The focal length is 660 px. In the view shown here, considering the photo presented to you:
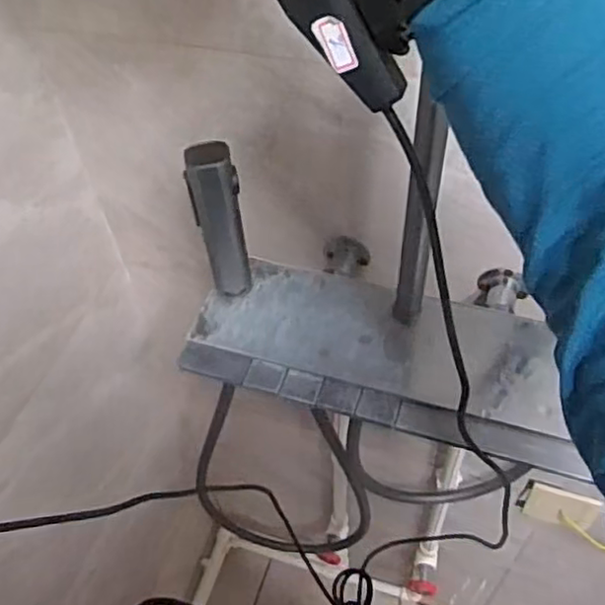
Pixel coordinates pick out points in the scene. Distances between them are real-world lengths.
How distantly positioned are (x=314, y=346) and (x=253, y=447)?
0.605 metres

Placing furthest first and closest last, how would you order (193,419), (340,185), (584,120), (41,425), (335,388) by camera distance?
1. (193,419)
2. (41,425)
3. (340,185)
4. (335,388)
5. (584,120)

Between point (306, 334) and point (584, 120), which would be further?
point (306, 334)

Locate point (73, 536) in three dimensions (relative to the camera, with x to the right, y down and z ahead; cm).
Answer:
(-29.1, 29.7, 82.6)

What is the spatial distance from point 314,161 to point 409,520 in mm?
708

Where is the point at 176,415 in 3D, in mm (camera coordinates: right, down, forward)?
(-204, 181, 1052)

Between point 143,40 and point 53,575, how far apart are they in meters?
0.636

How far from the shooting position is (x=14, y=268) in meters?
0.609

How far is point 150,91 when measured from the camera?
57.3 cm

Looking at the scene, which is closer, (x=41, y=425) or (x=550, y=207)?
(x=550, y=207)

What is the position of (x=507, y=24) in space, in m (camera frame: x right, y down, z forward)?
(0.072, -0.098, 0.233)

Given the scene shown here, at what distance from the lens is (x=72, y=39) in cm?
56.0

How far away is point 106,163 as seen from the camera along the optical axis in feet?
2.167

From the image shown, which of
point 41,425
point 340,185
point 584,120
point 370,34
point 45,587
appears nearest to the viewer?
point 584,120

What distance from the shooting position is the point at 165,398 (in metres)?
1.002

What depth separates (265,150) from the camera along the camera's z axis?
57.9 centimetres

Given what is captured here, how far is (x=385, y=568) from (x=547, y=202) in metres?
1.182

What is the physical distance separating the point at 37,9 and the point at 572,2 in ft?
1.527

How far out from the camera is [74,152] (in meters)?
0.657

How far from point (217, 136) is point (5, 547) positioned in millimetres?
486

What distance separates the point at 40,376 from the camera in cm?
69.0

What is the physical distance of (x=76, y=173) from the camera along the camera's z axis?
0.672m

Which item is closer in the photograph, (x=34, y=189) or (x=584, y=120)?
(x=584, y=120)
